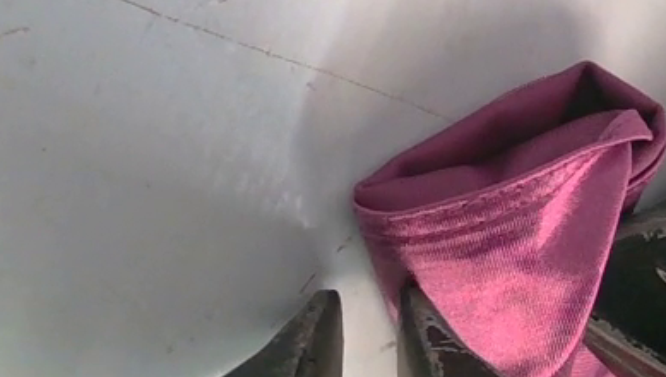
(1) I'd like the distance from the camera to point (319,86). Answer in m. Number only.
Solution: 0.136
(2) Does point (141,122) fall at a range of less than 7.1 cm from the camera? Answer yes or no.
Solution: No.
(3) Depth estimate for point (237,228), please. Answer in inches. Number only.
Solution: 5.2
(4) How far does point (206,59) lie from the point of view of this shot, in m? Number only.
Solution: 0.120
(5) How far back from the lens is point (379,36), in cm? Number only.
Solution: 14.2
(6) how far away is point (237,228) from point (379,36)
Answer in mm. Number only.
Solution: 46
